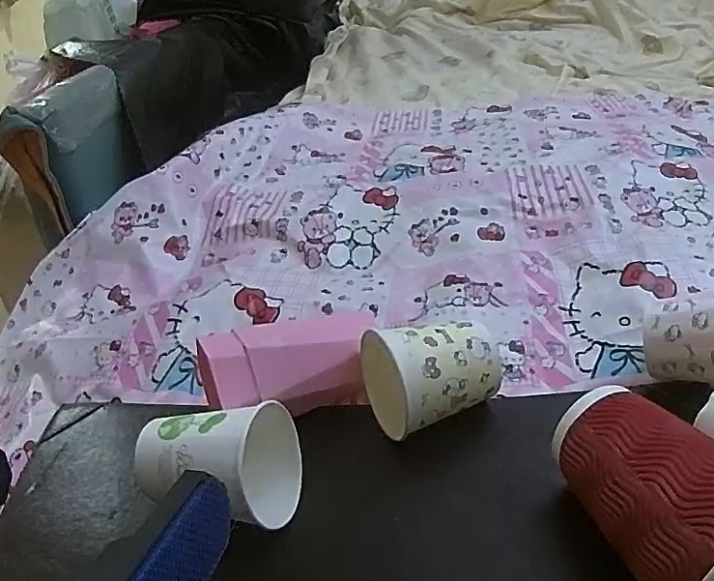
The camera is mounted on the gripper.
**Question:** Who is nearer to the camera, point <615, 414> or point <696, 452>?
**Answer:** point <696, 452>

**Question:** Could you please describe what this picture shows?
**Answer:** Several cups and a pink faceted object lie on a dark surface, beside a bed covered with pink Hello Kitty fabric and a cream sheet.

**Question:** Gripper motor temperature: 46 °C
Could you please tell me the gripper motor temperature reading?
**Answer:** 46 °C

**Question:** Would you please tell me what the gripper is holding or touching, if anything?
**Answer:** The gripper does not appear to be holding anything, though its blue-padded finger overlaps the white cup with the green print in view, and I can't tell whether they touch.

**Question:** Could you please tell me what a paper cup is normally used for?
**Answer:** It is normally used for holding drinks.

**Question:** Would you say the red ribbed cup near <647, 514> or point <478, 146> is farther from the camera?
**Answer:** point <478, 146>

